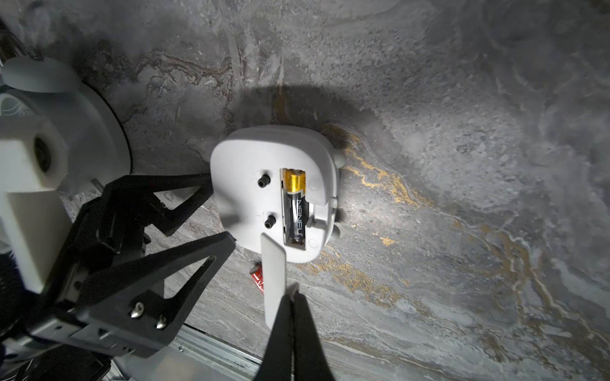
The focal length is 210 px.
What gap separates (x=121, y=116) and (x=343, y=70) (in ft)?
0.772

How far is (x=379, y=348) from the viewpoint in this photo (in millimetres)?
220

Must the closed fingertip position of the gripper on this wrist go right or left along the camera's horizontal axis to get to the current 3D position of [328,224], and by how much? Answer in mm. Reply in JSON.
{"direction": "right", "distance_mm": 21}

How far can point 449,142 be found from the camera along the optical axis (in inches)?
5.02

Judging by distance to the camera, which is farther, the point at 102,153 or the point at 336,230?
the point at 102,153

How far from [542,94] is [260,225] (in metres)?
0.173

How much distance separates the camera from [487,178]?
0.420 ft

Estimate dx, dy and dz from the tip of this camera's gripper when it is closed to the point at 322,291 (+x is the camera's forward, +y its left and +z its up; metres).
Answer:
(0.122, -0.027, -0.050)

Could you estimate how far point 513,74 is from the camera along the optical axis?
107 mm

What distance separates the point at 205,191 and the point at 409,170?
16.7 centimetres

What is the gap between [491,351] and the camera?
17.3 centimetres

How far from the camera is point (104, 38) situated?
0.194 metres

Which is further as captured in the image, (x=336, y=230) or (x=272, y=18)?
(x=336, y=230)

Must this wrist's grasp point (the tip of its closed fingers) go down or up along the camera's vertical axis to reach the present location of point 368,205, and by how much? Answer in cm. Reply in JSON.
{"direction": "up", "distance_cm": 3.7}

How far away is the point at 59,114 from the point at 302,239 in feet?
0.802

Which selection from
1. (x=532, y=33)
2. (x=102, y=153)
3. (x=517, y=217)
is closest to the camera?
(x=532, y=33)

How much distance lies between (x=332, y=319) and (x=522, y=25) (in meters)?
0.249

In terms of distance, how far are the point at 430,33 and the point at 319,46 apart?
0.061m

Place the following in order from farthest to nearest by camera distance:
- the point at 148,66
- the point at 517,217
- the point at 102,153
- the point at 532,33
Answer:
1. the point at 102,153
2. the point at 148,66
3. the point at 517,217
4. the point at 532,33

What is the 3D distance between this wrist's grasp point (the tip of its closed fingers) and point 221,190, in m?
0.097

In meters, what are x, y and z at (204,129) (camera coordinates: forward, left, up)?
(0.191, 0.081, 0.048)

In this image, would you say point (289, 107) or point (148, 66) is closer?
point (289, 107)

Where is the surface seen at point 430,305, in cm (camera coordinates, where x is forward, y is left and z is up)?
(17.7, -11.2, -9.2)

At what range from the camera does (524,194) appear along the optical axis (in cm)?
12.4

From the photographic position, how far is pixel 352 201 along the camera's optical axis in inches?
6.52

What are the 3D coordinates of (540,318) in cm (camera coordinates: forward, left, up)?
(14.9, -17.1, -8.6)

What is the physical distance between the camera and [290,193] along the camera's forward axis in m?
0.139
